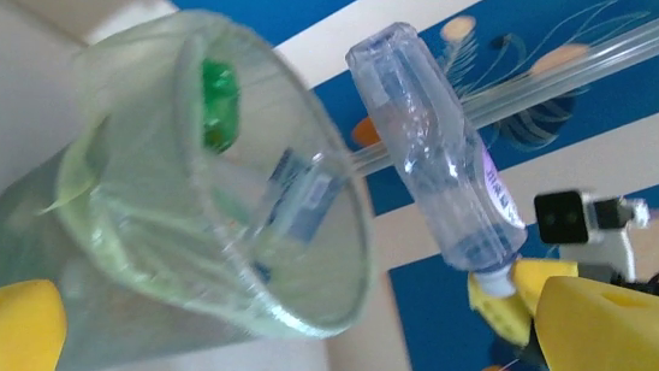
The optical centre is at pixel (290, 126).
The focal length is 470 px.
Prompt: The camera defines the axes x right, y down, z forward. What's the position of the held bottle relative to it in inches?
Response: (3.6, 0.9, 11.4)

